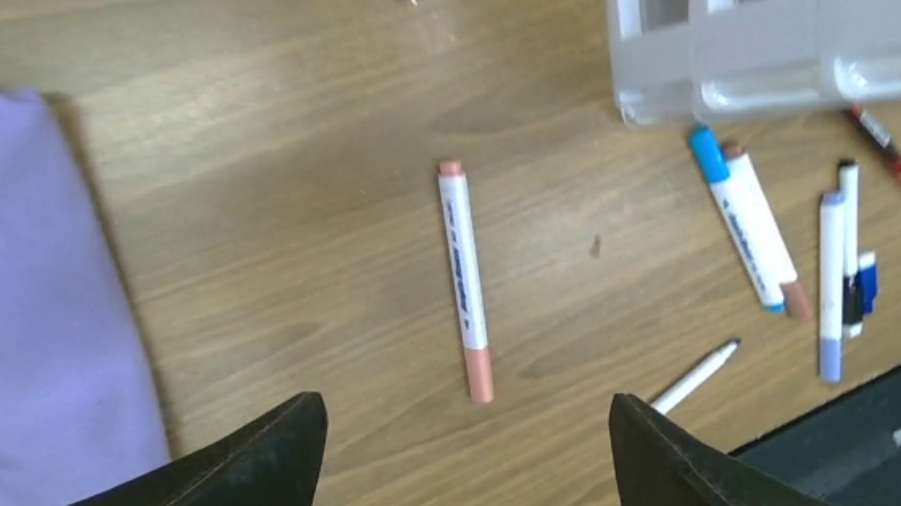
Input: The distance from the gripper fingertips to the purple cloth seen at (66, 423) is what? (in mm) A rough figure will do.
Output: 188
